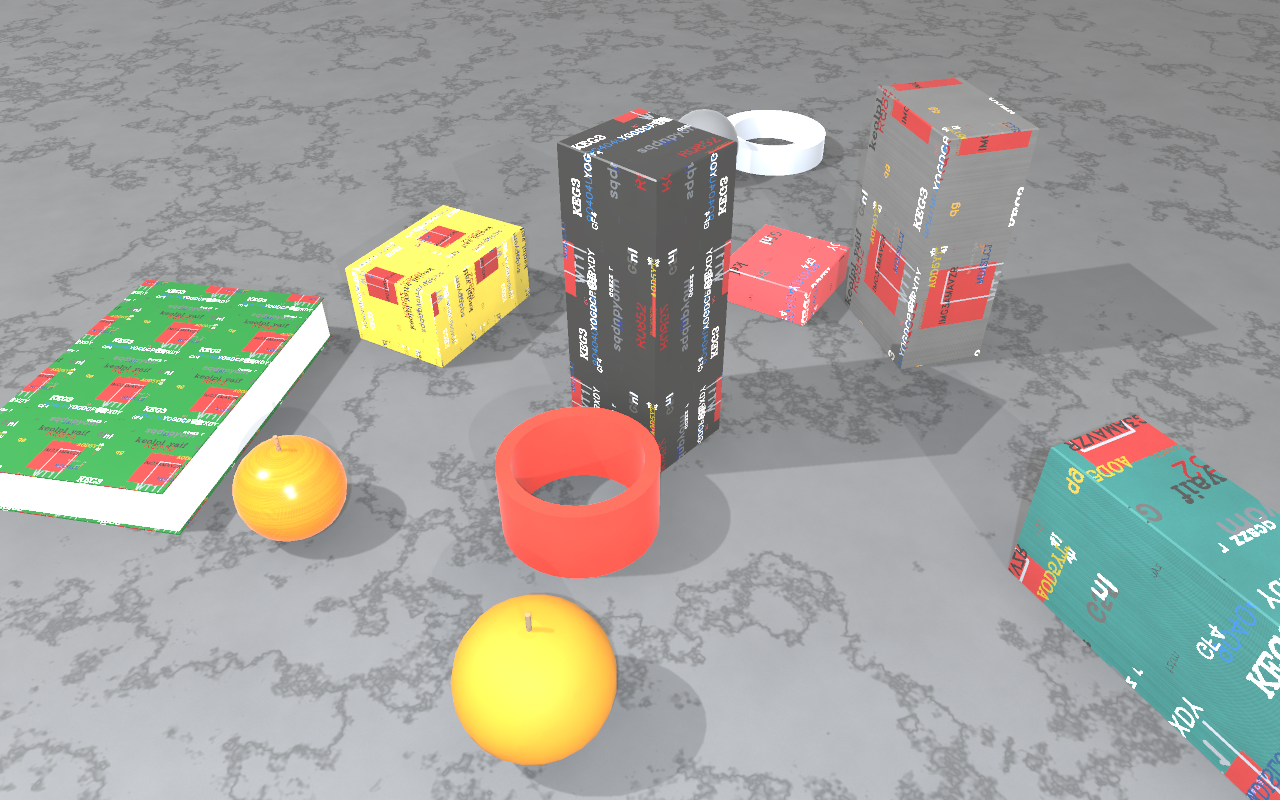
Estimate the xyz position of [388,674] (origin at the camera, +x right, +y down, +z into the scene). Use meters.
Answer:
(-0.127, 0.139, 0.480)

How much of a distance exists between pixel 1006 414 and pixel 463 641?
1.325 feet

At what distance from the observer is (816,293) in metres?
0.726

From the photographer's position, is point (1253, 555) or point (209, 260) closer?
point (1253, 555)

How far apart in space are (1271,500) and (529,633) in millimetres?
463

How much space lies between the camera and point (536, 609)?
1.399 feet

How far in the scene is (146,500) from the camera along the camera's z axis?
0.545 metres

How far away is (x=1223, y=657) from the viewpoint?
1.371ft

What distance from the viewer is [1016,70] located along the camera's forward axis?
1.166 meters

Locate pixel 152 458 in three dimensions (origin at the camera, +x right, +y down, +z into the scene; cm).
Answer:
(-28.7, 3.4, 55.8)

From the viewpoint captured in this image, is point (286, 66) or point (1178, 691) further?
point (286, 66)

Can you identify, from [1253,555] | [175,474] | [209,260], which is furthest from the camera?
[209,260]

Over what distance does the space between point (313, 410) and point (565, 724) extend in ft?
1.099

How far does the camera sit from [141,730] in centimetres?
45.6

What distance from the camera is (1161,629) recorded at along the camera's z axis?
44.5 cm

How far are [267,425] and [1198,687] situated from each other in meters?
0.555

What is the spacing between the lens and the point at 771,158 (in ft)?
3.030
